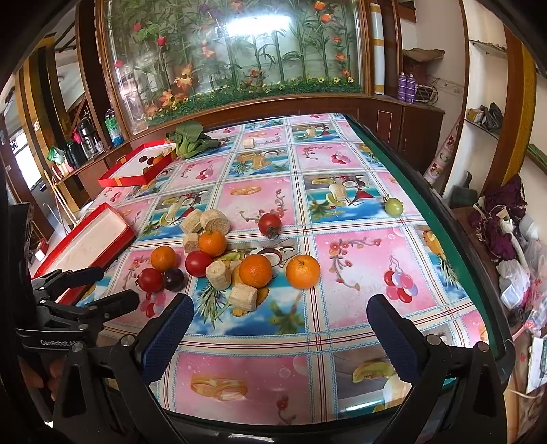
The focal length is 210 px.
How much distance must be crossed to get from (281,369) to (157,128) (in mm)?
1599

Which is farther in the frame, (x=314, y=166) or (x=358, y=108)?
(x=358, y=108)

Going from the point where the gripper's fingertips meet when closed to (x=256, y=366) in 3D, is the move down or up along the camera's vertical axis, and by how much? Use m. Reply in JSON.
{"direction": "down", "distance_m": 0.076}

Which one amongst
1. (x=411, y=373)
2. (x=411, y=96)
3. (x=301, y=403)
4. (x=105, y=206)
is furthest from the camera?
(x=411, y=96)

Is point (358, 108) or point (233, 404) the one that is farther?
point (358, 108)

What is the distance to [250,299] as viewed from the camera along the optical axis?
18.8cm

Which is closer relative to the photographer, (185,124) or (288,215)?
(288,215)

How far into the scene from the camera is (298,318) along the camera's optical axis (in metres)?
0.19

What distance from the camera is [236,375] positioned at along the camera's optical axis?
15.1cm

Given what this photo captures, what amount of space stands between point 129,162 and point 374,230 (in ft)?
2.60

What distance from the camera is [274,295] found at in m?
0.21

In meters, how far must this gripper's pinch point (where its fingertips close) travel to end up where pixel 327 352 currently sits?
0.08

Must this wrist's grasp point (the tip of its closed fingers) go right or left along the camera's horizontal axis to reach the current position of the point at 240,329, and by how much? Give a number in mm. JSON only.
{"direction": "left", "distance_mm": 38}

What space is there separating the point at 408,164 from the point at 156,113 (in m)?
1.56

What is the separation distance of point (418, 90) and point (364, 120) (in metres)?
0.49

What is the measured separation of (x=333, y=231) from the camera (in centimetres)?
26.7

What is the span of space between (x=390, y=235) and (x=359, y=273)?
0.08 metres

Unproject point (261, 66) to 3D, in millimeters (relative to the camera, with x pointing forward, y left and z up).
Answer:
(1052, 115, 1107)

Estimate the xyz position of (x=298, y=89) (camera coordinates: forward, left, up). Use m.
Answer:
(1.149, -0.128, 0.962)

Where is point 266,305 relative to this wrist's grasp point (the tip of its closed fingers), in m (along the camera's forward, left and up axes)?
(0.075, 0.014, -0.035)

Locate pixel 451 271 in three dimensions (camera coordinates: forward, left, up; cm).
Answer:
(19.4, -21.5, -4.4)

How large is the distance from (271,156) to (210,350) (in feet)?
1.31

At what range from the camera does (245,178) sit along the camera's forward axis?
1.257 feet

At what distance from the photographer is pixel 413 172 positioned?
331mm

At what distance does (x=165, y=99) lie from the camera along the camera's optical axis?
1072mm

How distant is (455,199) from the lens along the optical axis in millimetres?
1012

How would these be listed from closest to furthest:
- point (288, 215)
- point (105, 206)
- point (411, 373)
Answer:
point (411, 373) < point (288, 215) < point (105, 206)
